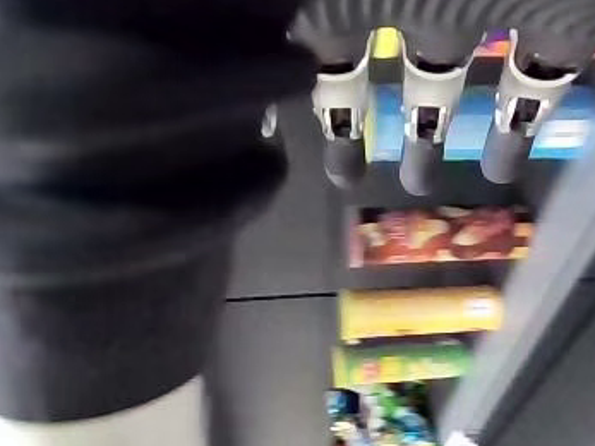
Operator: Depth estimate for the surface at (x=16, y=198), please. In centimeters, please. Just the number.
Robot: 6.6
Operator: Would the surface at (x=21, y=407) be farther from the viewpoint than the surface at (x=523, y=129)? True or false?
Robot: false
Operator: Give the range difference of the surface at (x=547, y=24) relative to the surface at (x=124, y=76). In centimeters, please. Just the number.
Robot: 3.5
Operator: is the surface at (x=127, y=325) more distant from the lens than the surface at (x=551, y=249)
True or false?
Robot: false
Operator: Tell me how far it is between the surface at (x=16, y=198) and the surface at (x=547, y=24). In centimeters, please. Just the number.
Robot: 9.0
Operator: Between the surface at (x=523, y=129) and the surface at (x=21, y=407), what's the distance (centimeters)? Just the number.
Robot: 14.3
